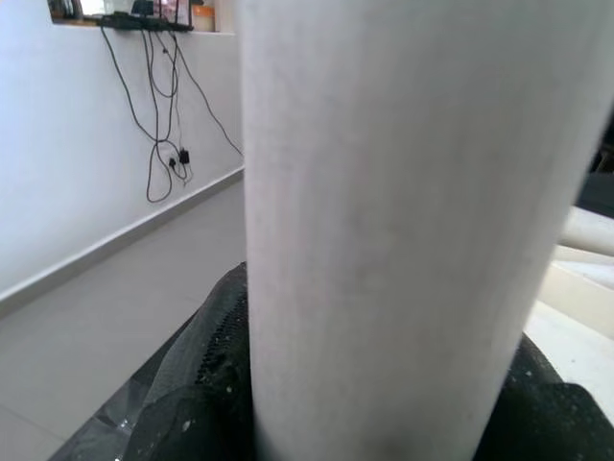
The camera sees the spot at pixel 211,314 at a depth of three inches.
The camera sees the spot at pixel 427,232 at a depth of two inches.
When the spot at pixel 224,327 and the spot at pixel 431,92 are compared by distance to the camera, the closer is the spot at pixel 431,92.
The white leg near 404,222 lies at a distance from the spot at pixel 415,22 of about one inch.
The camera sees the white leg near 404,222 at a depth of two inches.
